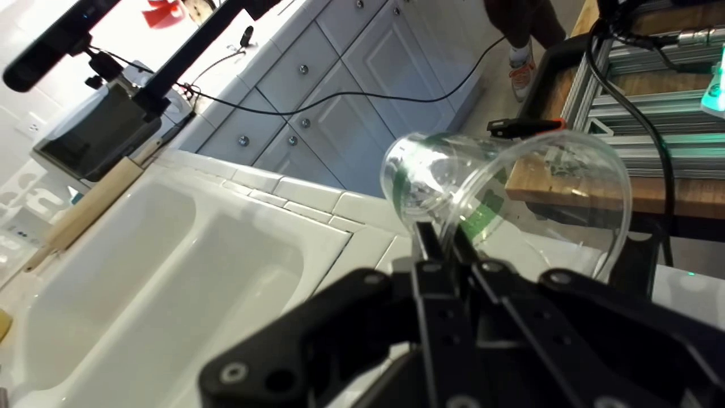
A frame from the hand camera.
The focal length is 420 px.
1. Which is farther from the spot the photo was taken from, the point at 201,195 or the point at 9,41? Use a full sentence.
Of the point at 201,195 and the point at 9,41, the camera is farther from the point at 9,41.
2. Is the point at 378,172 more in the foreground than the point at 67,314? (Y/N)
N
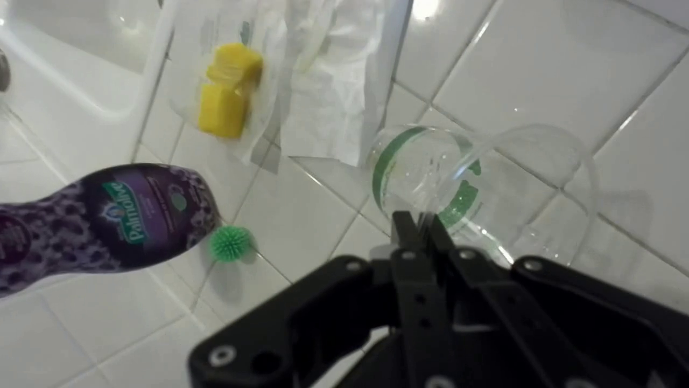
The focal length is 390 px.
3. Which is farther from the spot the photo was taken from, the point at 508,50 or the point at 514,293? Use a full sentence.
Of the point at 508,50 and the point at 514,293, the camera is farther from the point at 508,50.
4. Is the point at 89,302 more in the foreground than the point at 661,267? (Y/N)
N
